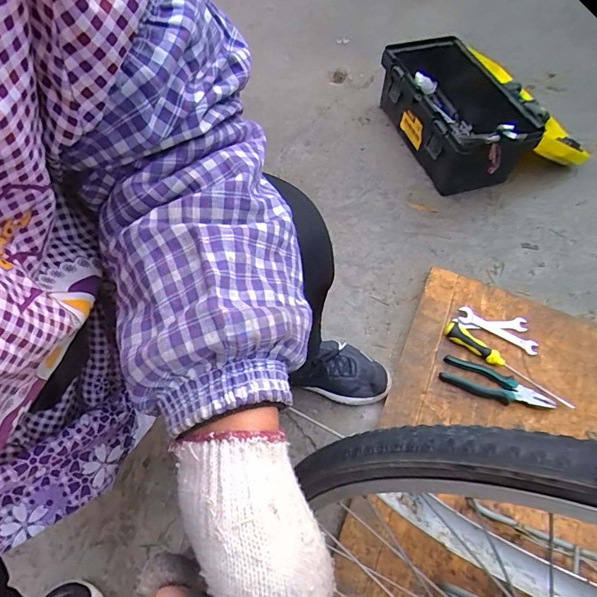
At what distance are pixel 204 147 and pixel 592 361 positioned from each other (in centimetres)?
84.7

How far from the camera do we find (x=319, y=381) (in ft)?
2.334

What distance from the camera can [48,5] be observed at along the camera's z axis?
0.487 feet

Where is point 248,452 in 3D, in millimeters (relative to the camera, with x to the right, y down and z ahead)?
(-25, 78, 203)

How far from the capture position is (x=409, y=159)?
1083 mm

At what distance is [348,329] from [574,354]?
0.440m

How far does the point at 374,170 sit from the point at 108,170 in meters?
0.934

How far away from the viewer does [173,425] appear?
0.737 ft

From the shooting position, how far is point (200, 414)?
0.698 ft

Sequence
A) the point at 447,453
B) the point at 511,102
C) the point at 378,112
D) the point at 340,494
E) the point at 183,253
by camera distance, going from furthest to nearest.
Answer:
1. the point at 378,112
2. the point at 511,102
3. the point at 340,494
4. the point at 447,453
5. the point at 183,253

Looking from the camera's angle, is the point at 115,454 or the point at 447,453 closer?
the point at 447,453

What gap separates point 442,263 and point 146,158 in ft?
2.658

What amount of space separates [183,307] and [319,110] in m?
1.133

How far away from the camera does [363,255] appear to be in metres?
0.922

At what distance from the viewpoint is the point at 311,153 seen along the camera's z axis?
110.0cm

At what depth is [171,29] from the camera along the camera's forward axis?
0.203m

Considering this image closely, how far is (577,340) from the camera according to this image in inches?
31.35

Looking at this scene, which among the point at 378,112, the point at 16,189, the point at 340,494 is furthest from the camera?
the point at 378,112

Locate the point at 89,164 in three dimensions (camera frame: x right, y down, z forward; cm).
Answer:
(-12.3, -7.9, 23.5)

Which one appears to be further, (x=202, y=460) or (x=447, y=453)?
(x=447, y=453)

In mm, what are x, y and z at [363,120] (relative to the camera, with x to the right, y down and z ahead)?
(195, -531, 1186)

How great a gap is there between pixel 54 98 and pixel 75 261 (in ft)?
0.415

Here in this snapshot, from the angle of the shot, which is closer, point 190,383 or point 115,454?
point 190,383
